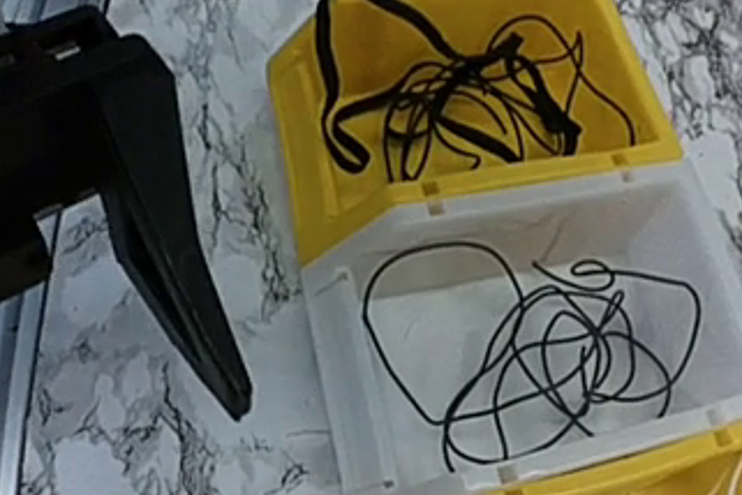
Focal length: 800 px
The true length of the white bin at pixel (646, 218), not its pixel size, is 7 inches.
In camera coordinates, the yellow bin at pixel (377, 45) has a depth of 16 inches.
